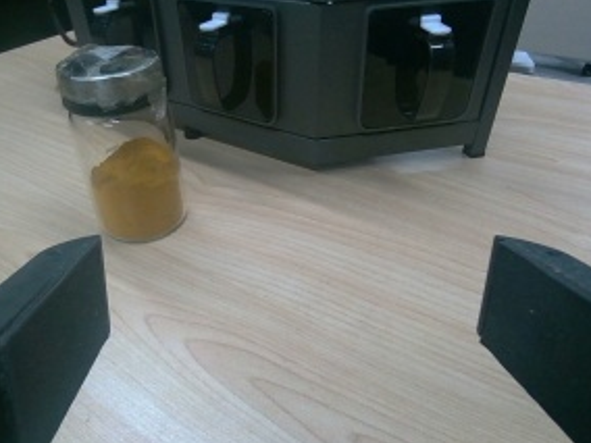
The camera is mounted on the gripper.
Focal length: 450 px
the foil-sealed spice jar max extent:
4.6in
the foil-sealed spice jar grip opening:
2.1in
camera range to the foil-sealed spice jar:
8.9in
